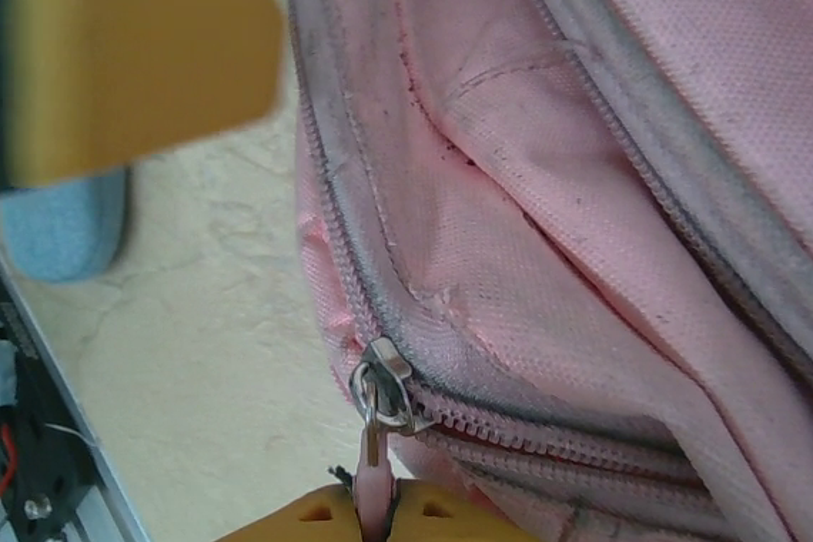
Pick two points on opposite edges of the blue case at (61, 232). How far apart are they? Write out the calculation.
Real size ≈ 6.0 cm
Edge pixels: (6, 245), (126, 218)
Size in pixels = √((126 - 6)² + (245 - 218)²) = 123 px
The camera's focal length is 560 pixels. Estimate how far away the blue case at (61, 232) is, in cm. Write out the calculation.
Depth = focal length · real size / size in pixels = 560 · 6.0 / 123 = 27.3 cm
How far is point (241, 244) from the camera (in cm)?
22.8
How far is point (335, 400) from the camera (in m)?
0.200
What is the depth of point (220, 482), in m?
0.230
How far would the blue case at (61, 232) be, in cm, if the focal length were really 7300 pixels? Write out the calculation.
Depth = focal length · real size / size in pixels = 7300 · 6.0 / 123 = 356.1 cm
